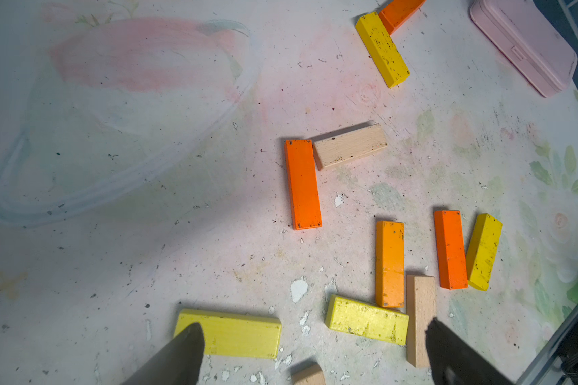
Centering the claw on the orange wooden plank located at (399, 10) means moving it 111 mm to the right and 156 mm up.
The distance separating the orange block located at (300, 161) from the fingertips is 165 mm.
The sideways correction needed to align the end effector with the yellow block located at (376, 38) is 77 mm to the right.
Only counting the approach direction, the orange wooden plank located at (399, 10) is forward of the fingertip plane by 309 mm.
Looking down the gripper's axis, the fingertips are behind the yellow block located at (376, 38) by 275 mm.
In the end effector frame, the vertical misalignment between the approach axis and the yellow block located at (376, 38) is 123 mm up.
